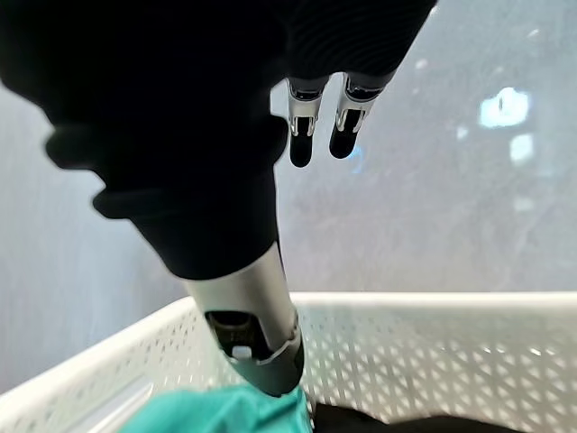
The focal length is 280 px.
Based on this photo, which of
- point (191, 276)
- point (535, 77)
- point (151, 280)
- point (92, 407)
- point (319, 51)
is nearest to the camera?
point (319, 51)

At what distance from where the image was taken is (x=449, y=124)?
1.457 ft

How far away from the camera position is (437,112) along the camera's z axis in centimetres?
44.7

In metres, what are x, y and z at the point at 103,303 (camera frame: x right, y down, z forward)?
(-0.430, 0.185, 0.721)

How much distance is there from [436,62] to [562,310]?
384 mm

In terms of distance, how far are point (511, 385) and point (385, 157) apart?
1.133ft

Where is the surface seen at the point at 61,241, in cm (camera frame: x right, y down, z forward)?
(-55.7, 2.9, 75.2)

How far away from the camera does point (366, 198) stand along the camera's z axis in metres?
0.494

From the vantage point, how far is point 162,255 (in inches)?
4.17

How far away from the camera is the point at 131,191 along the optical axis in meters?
0.083

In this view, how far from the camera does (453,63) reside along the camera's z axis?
1.419 feet

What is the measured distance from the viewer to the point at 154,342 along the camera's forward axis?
259mm

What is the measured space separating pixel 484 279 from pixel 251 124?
1.661 feet

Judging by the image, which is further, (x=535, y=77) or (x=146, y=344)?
(x=535, y=77)

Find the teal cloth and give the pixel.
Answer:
(226, 409)

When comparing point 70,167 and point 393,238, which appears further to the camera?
point 393,238

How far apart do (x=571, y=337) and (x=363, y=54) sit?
29.8 centimetres

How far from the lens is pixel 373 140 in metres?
0.480
